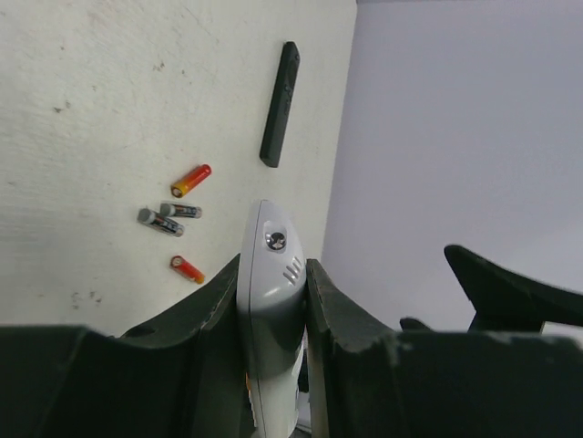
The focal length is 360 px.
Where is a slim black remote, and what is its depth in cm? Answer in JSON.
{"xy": [274, 134], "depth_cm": 40.9}
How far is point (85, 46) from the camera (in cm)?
17.7
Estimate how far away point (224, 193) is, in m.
0.340
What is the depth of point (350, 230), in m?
0.842
